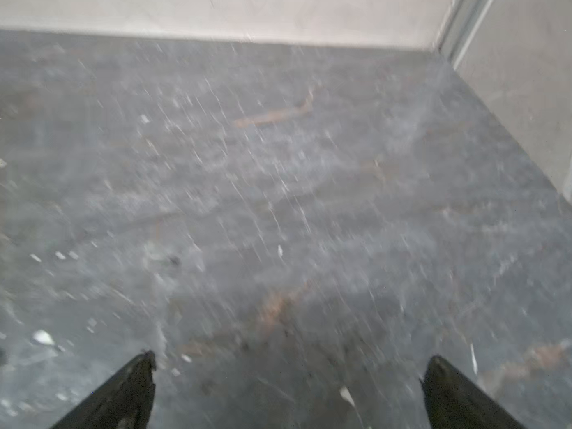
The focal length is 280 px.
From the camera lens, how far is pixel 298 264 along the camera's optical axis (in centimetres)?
18.9

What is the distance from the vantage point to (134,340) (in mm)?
156

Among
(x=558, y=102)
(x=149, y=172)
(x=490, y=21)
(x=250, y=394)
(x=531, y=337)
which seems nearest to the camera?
(x=250, y=394)

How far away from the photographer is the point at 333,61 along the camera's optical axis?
1.169ft

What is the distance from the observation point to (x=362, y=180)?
239mm

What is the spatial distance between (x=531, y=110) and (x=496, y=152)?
0.388 feet

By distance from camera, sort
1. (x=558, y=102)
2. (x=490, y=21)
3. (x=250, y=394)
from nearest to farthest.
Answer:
(x=250, y=394)
(x=558, y=102)
(x=490, y=21)

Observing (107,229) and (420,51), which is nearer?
(107,229)

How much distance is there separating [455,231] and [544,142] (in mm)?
222

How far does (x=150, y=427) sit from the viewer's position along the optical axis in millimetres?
136

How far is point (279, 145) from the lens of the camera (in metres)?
0.255

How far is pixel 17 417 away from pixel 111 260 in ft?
0.258

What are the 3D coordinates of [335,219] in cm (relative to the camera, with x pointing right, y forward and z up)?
(3.9, 21.3, -0.3)

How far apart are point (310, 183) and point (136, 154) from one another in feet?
0.485

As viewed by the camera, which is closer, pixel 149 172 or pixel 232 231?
pixel 232 231

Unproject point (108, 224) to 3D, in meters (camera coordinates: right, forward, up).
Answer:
(-0.123, 0.196, -0.006)

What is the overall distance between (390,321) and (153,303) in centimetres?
14.5

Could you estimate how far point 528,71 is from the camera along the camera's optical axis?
327mm

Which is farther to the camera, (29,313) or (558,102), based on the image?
(558,102)

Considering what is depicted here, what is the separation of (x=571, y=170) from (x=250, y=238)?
358 mm

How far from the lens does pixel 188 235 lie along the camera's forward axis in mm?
196

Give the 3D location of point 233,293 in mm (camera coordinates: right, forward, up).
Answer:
(-33, 175, -46)

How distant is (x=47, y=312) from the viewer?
0.161m
